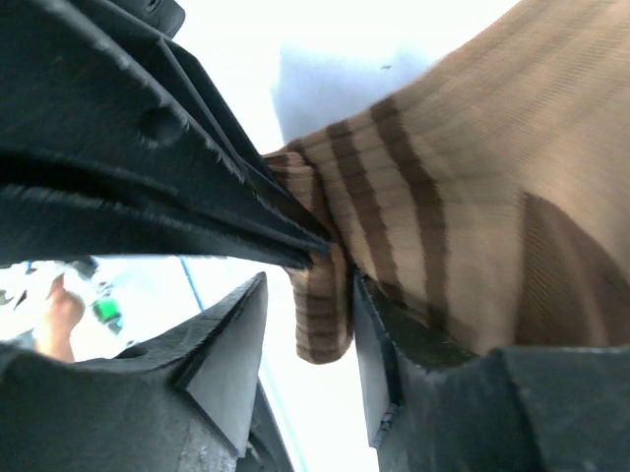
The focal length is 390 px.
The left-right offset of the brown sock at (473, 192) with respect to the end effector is 43 millimetres right.
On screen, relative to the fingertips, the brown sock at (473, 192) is higher.
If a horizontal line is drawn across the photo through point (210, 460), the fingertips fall above it.
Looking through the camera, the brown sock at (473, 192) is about 95 millimetres away.
